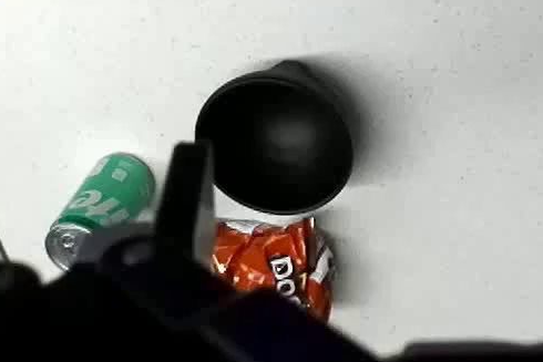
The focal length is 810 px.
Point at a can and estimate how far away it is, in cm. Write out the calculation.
Location: (111, 198)
Edges: (50, 256), (143, 163)
Apparent size = √((143 - 50)² + (256 - 163)²) = 132 px
Physical size ≈ 11.2 cm
Distance from the camera = focal length · physical size / apparent size = 810 · 11.2 / 132 = 68.7 cm
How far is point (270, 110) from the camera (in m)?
0.633
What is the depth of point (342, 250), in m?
0.716
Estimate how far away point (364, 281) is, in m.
0.728
